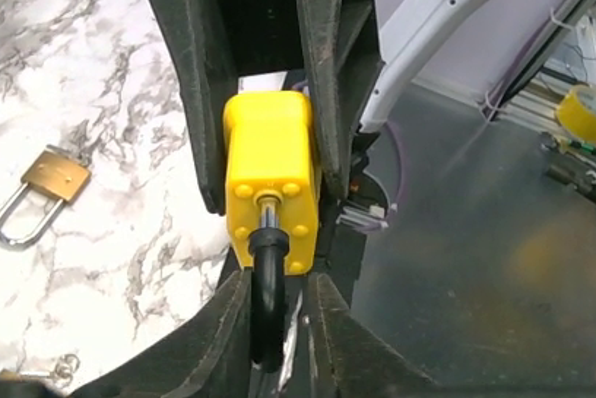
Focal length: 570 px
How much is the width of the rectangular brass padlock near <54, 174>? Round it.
6 cm

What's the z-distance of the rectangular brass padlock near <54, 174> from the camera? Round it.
61 cm

